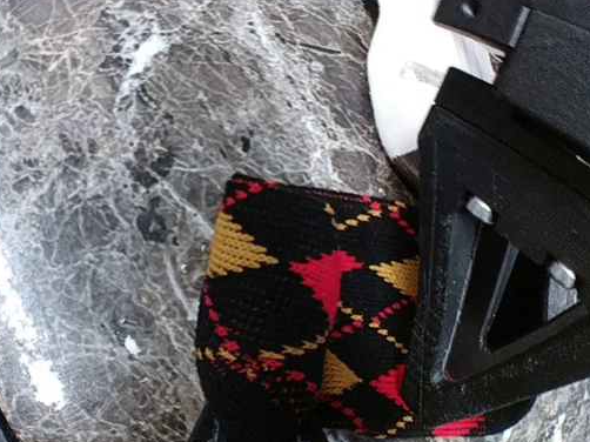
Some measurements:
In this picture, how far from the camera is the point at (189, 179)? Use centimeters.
11.2 cm

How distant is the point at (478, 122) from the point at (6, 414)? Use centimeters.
12.9 cm

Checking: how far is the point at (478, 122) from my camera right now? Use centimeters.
6.8 cm

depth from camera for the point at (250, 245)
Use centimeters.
8.2 cm

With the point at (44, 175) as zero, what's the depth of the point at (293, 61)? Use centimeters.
4.0 cm

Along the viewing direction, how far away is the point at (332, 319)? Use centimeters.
8.2 cm

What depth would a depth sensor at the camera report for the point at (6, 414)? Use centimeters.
7.7 cm

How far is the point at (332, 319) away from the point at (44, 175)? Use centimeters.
8.6 cm

